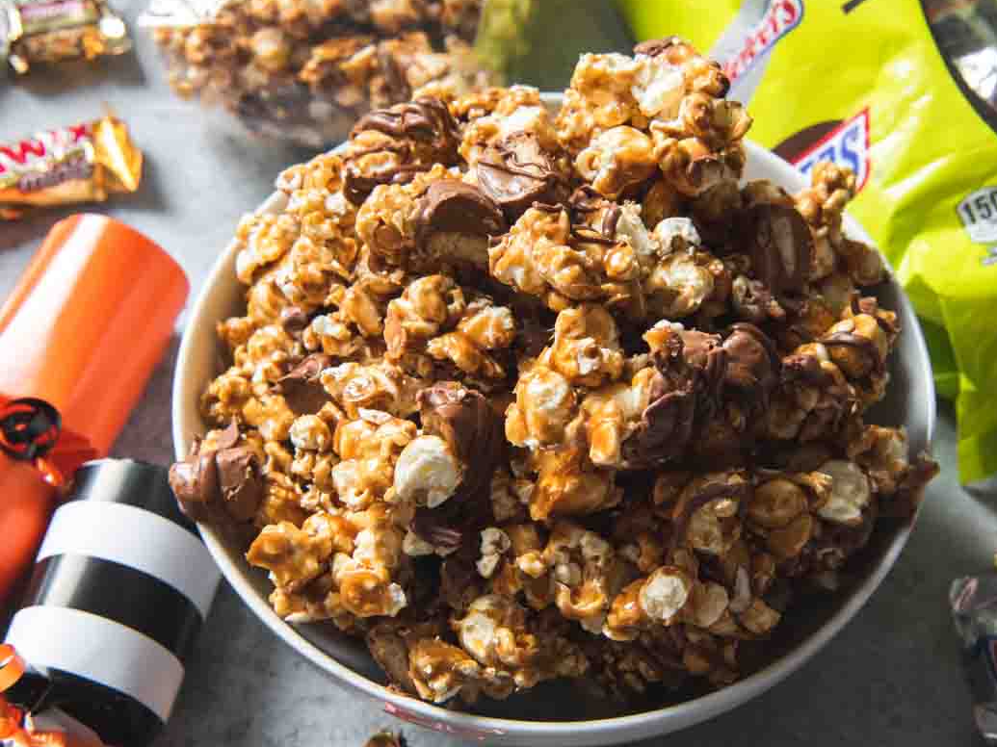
Need the closer of pixel [352, 40] and the white bowl @ [533, 704] to the camera. Answer: white bowl @ [533, 704]
Of pixel [469, 336] and pixel [851, 123], which one is farther from the camera? Answer: pixel [851, 123]
Which sits in front relative to the camera, pixel [977, 243] or the caramel popcorn @ [555, 389]? Answer: caramel popcorn @ [555, 389]
